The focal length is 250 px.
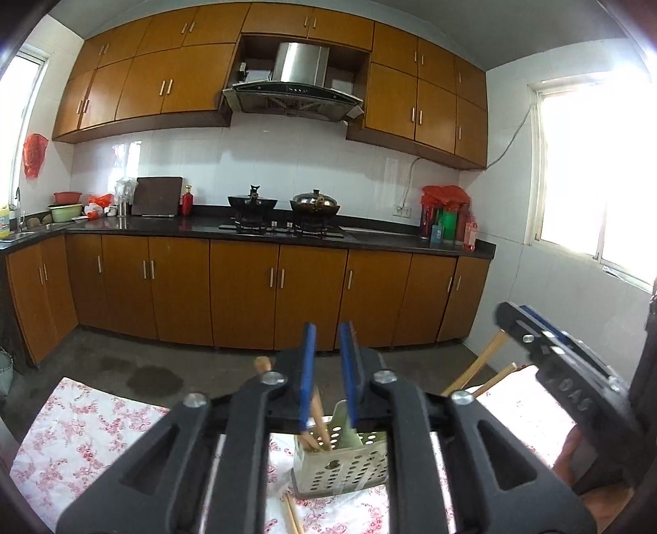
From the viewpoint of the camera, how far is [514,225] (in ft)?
4.687

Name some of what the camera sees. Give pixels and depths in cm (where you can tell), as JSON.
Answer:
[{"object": "pale green perforated basket", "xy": [341, 468], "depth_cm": 20.4}, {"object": "flowered tablecloth", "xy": [82, 444]}]

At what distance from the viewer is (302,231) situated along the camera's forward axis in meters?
1.444

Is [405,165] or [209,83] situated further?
[405,165]

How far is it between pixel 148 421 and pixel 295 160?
1.786 meters

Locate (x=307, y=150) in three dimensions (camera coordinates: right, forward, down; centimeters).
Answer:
(-14.6, 172.5, -87.0)

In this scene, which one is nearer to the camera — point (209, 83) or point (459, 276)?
point (209, 83)

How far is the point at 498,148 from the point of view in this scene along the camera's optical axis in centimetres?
150.1

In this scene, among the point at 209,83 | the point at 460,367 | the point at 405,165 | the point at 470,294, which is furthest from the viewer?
the point at 405,165

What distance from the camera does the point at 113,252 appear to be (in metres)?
1.087

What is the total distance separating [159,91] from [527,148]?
8.310 ft

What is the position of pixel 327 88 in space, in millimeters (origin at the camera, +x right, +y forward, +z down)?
(5, 1204, -1044)

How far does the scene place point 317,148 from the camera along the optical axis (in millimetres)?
1736

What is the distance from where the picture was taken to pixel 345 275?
1.430 metres

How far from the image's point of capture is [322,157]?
1761mm

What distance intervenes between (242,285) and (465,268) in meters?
1.468

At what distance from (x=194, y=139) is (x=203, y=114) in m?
0.353

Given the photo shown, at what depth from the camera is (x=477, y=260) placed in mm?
1619
